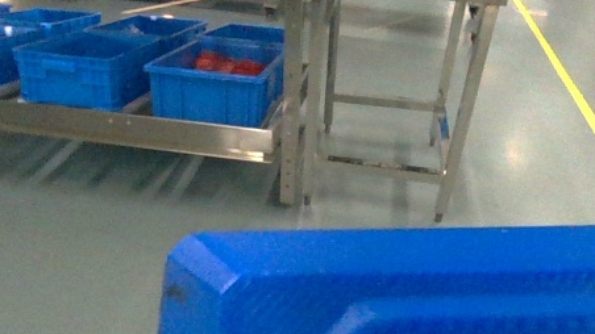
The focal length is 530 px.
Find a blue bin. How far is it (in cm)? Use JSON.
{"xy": [190, 94], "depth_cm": 158.5}
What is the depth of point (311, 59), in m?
1.599
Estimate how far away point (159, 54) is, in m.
1.948
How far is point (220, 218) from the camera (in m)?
1.825
